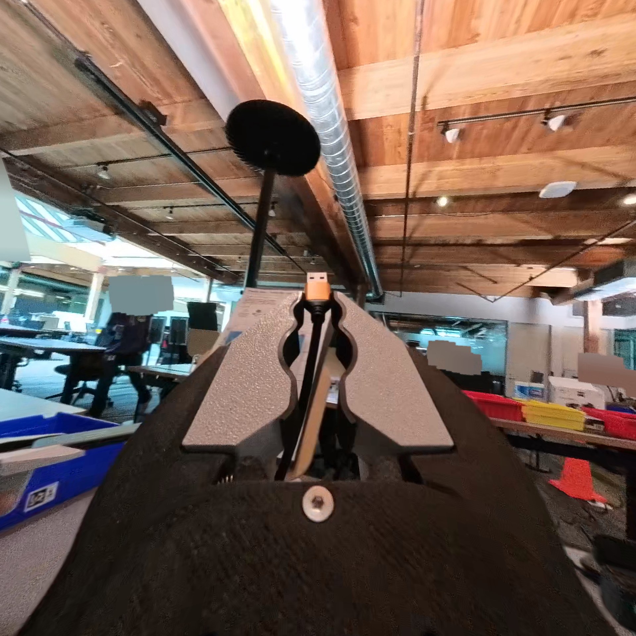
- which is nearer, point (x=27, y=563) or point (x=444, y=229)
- point (x=27, y=563)
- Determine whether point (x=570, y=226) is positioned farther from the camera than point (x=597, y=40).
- yes
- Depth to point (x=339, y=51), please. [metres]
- 2.2 m
